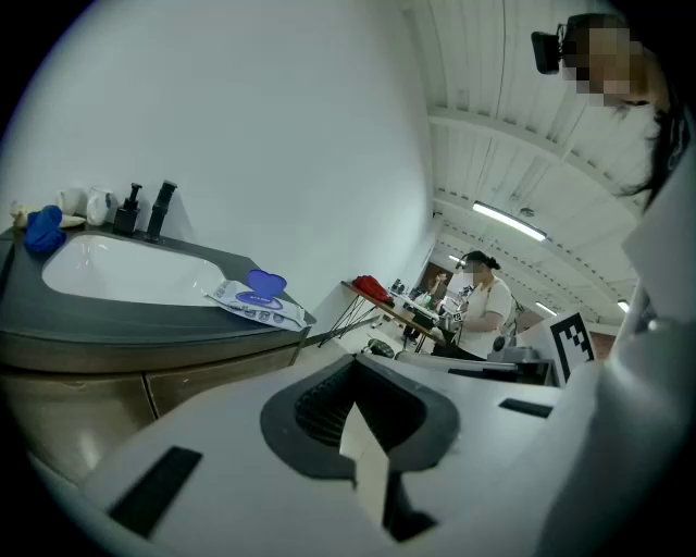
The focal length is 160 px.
(1) From this vantage point, how far off is the pack at column 255, row 306, in centimeters? Tell me briefly.
Solution: 31.7 centimeters from the camera.
(2) Estimate how far the pack at column 255, row 306 lies from the surface at column 271, row 151 in the physical scene. Use centimeters. Tell me briefly.
Solution: About 61.1 centimeters, straight-line.
(3) Which of these is closer to the viewer: the surface at column 346, row 309 or the surface at column 323, row 189? Answer in a sentence.
Solution: The surface at column 323, row 189 is nearer.
(4) So how far is the surface at column 476, row 184 from the surface at column 218, row 220, in centimeters? Tell me briefly.
Solution: Estimated: 341.1 centimeters.
(5) In this image, which is closer: the surface at column 239, row 201 or the surface at column 472, row 153? Answer in a sentence.
Solution: It looks like the surface at column 239, row 201 is nearer.
(6) Can you tell if the surface at column 271, row 151 is closer to the camera than the surface at column 476, row 184? Write 1 for yes and 0 for no.
Solution: 1
(7) How far from the camera would you say the surface at column 218, row 220 is, in centimeters? Answer in a sentence.
Solution: Its depth is about 50.2 centimeters.
(8) Taking depth into account, what's the distance between the surface at column 323, row 189 and the surface at column 346, row 309, in centimeters? Tell me briefly.
Solution: 134.9 centimeters or so.
